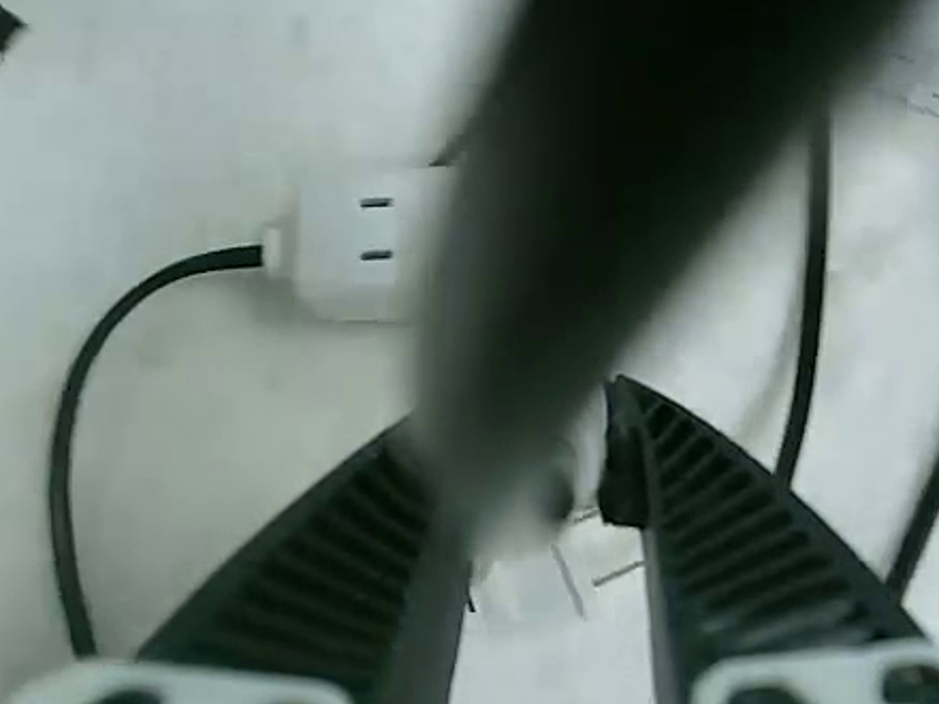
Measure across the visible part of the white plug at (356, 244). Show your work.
True span ≈ 3.2 cm
Edges: (356, 178), (356, 321)
Apparent span = 321 − 178 = 143 px
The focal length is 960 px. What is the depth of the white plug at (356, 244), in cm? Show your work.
Distance = focal length × true span / apparent span = 960 × 3.2 / 143 = 21.5 cm
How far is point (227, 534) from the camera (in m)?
0.20
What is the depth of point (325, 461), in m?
0.20
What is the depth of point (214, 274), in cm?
21.2
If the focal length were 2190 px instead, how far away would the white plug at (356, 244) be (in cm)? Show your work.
Distance = focal length × true span / apparent span = 2190 × 3.2 / 143 = 49.0 cm
